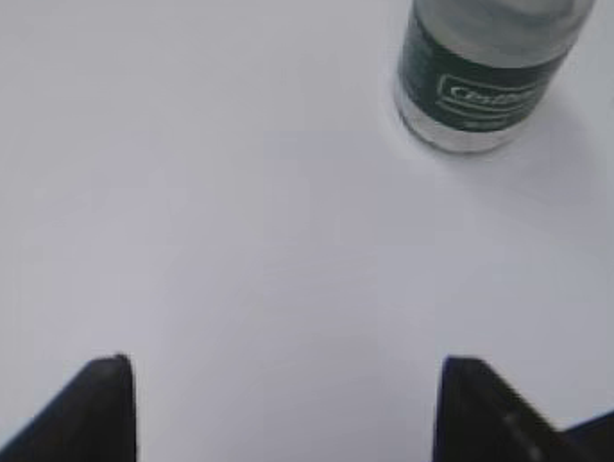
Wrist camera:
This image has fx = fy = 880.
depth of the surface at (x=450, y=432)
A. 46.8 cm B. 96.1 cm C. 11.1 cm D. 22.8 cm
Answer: C
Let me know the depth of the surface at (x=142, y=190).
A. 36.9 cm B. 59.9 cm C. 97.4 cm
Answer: A
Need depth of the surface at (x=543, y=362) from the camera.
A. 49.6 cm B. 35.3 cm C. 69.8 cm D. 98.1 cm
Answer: B
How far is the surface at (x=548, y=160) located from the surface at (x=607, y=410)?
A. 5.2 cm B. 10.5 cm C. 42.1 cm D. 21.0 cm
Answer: B
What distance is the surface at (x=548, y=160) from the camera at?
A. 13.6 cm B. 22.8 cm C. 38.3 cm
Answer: C
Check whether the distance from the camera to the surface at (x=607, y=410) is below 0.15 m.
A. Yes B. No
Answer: B
